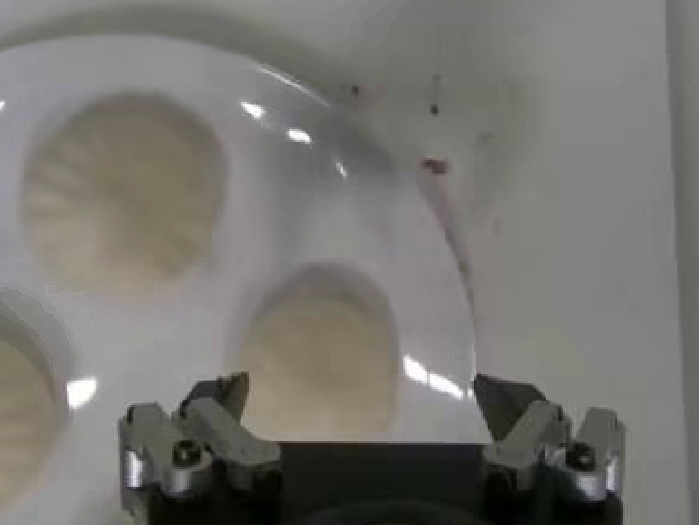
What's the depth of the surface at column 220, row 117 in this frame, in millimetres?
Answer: Depth: 275 mm.
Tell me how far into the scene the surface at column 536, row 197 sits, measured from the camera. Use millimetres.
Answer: That's 330 mm.
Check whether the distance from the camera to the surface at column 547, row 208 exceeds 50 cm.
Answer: No.
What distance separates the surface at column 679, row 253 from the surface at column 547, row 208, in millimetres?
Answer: 90 mm
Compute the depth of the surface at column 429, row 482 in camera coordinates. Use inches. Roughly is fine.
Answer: Depth: 6 in.
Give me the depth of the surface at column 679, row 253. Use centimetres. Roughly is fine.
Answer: The depth is 35 cm.
